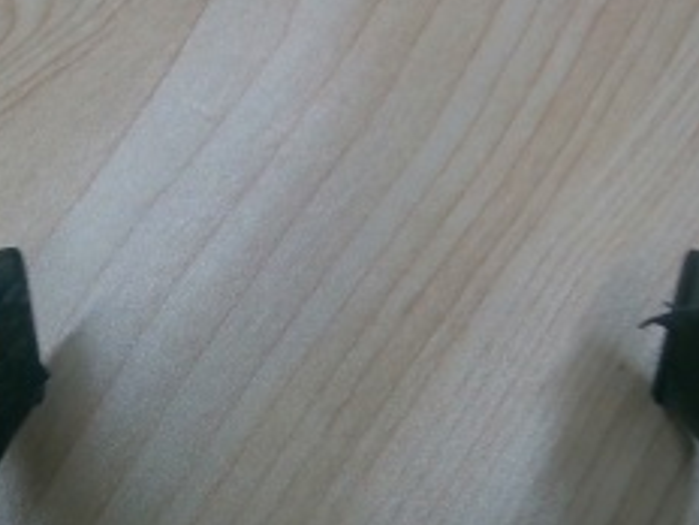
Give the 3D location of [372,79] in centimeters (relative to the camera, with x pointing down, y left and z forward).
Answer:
(-3.3, -0.4, 12.0)

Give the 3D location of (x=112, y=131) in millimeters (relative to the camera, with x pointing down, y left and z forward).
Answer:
(-23, 41, 112)

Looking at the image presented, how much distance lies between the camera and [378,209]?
0.357ft

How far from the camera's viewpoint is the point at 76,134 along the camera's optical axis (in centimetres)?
11.1

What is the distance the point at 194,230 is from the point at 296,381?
0.030 meters

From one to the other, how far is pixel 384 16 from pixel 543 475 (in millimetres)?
86

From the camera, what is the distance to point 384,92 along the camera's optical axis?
119 millimetres

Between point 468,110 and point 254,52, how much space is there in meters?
0.040

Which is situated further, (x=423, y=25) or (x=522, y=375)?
(x=423, y=25)

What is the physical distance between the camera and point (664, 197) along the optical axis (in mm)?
114

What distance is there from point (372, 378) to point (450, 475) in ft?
0.057

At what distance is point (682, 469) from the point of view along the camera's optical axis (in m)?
0.094

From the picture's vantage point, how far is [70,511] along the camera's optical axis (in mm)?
85

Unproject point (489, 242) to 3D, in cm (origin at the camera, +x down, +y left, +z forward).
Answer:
(-0.3, -2.2, 10.7)

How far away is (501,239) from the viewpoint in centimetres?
10.8

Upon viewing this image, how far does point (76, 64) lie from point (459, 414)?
0.296ft

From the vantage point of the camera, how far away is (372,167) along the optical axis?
0.112m

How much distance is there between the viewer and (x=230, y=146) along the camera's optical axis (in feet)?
0.367

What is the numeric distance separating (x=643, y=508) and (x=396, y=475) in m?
0.034

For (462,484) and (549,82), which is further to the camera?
(549,82)
